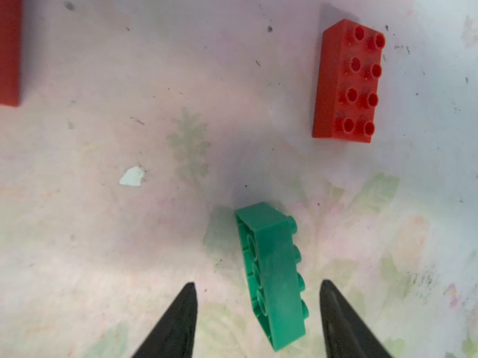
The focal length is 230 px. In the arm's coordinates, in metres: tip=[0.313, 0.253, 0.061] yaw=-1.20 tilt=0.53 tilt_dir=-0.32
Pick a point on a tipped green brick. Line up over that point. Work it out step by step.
Tipped green brick: pixel (271, 277)
Where the gripper would land: (227, 244)
Gap right in the image ≈ 0.014 m
Gap up in the image ≈ -0.005 m
Image right, in the arm's axes = (cos(yaw), sin(yaw)) = (cos(-1.20), sin(-1.20)) = (0.362, -0.932)
Image up, in the arm's axes = (-sin(yaw), cos(yaw)) = (0.932, 0.362)
Move = gap right × image right + gap up × image up = 0.014 × (0.362, -0.932) + (-0.005) × (0.932, 0.362) = (0.000, -0.015) m
Target = tip + move = (0.313, 0.253) + (0.000, -0.015) = (0.313, 0.238) m
Distance to move = √(0.000² + (-0.015)²) = 0.015 m
Lined up before the move (within 0.02 m)? 0.015 < 0.02, so yes
